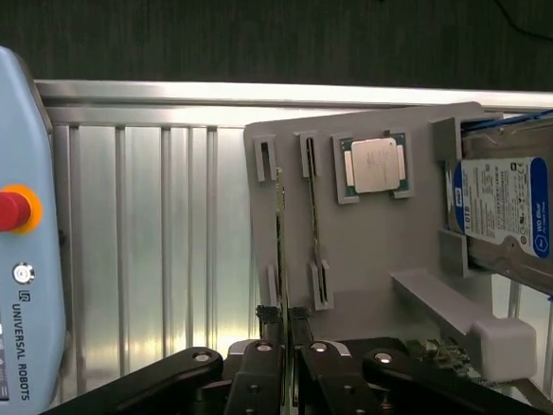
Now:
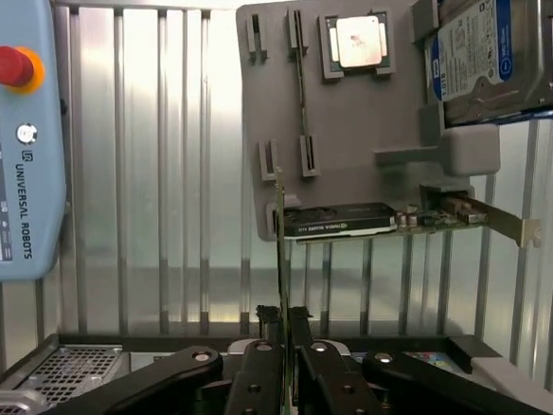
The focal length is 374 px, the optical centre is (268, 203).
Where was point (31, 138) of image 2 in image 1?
[28, 278]
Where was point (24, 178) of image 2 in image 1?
[21, 318]
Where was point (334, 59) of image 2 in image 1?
[349, 183]
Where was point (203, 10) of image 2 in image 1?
[208, 127]
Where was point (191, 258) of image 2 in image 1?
hidden
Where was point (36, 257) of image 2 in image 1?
[34, 398]
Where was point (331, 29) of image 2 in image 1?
[346, 152]
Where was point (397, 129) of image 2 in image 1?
[415, 251]
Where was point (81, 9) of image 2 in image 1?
[82, 127]
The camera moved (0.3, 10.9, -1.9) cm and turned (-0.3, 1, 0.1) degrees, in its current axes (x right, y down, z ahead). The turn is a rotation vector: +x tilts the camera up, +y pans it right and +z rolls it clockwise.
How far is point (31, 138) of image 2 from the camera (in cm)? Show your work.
Same point in image 1: (28, 278)
Lens distortion: small
With the camera's turn undone = (28, 278) rotated by (0.3, -1, -0.1) degrees = (19, 277)
Disparity in y = 277 - 138 = 139 px
Pixels from centre = 277 - 203 = 74 px
Depth = (focal length * move down - pixels from centre * move ahead) / disparity = (374 * 10.9 - 74 * (-1.9)) / 139 = (4076.6 - (-140.6)) / 139 = 4217.2 / 139 = 30.3 cm
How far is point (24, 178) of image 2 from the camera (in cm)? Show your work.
Same point in image 1: (21, 318)
Lens distortion: small
With the camera's turn undone = (21, 318) rotated by (0.3, -1, -0.1) degrees = (12, 318)
Disparity in y = 318 - 178 = 140 px
Pixels from centre = 318 - 203 = 115 px
Depth = (focal length * move down - pixels from centre * move ahead) / disparity = (374 * 10.9 - 115 * (-1.9)) / 140 = (4076.6 - (-218.5)) / 140 = 4295.1 / 140 = 30.7 cm
